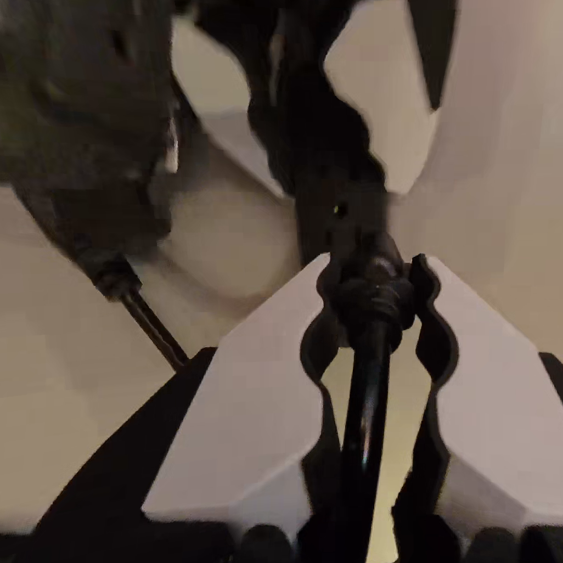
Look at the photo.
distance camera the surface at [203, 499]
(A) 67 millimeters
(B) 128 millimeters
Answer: A
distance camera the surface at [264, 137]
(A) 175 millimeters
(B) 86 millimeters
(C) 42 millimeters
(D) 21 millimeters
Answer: A
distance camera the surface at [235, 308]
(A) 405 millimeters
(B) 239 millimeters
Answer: B
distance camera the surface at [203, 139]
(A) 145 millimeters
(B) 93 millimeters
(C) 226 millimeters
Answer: C
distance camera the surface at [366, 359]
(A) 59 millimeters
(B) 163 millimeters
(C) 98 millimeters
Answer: C
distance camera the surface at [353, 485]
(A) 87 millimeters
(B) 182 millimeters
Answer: A
